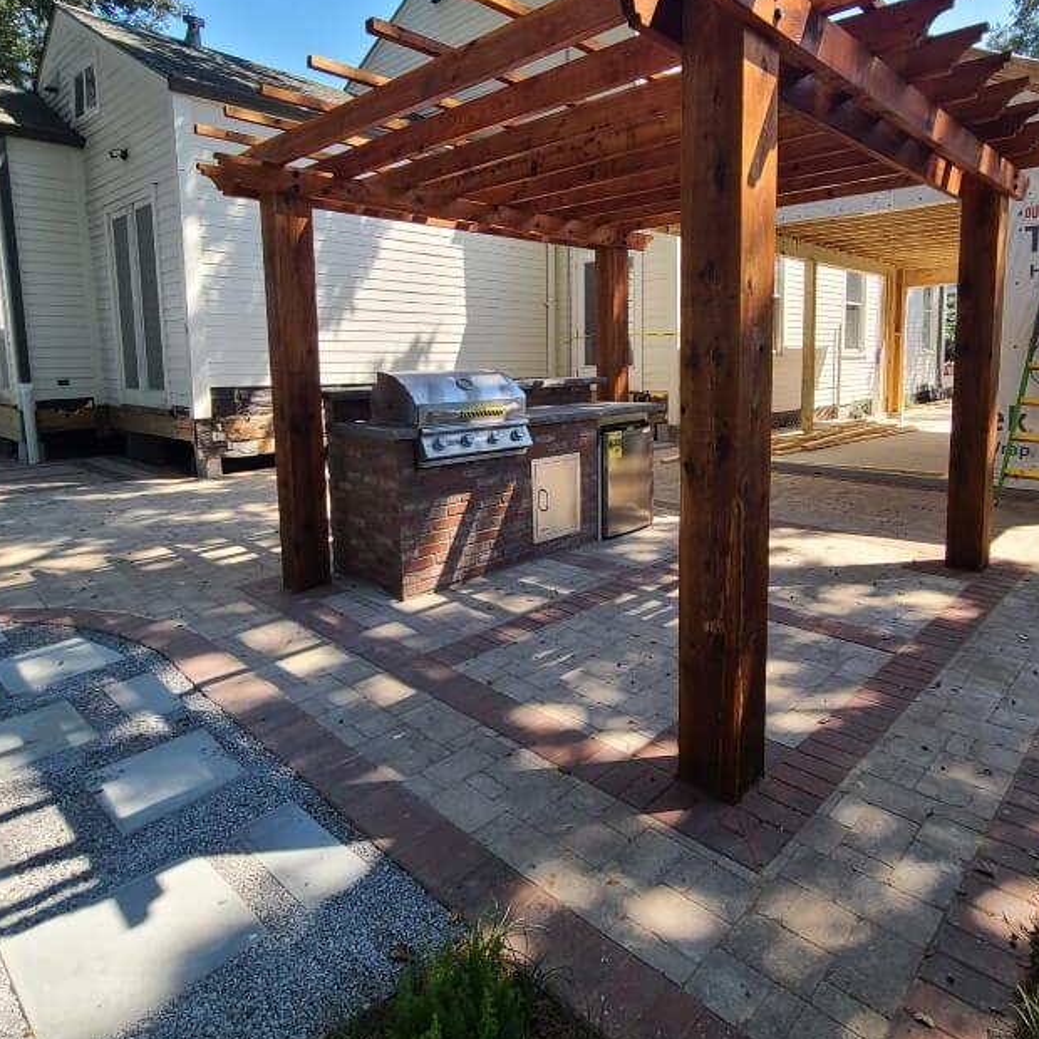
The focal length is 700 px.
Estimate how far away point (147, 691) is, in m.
3.305
